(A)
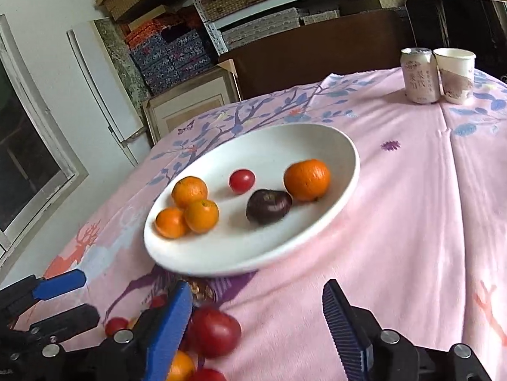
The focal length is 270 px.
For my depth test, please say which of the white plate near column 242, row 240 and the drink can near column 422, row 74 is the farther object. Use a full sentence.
Of the white plate near column 242, row 240 and the drink can near column 422, row 74, the one sitting further away is the drink can.

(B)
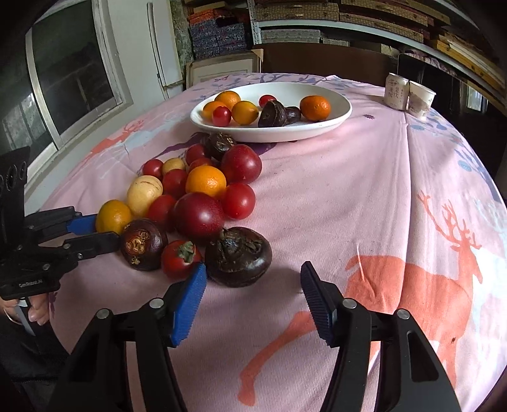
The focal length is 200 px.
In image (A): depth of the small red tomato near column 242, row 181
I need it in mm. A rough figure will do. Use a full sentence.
The camera is separated from the small red tomato near column 242, row 181 by 310 mm.

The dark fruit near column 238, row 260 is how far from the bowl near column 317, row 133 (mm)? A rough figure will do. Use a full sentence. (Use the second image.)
The bowl near column 317, row 133 and the dark fruit near column 238, row 260 are 179 mm apart.

